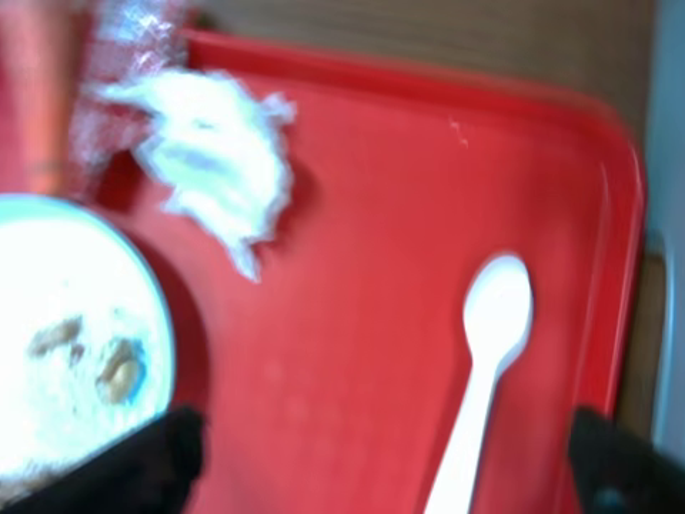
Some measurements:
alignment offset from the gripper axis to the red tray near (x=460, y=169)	4.2 cm right / 0.6 cm up
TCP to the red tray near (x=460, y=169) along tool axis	19.0 cm
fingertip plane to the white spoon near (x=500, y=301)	14.1 cm
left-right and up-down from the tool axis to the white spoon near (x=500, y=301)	6.0 cm right / 5.3 cm down
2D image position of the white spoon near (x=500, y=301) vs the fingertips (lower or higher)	higher
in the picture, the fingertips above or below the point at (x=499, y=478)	above
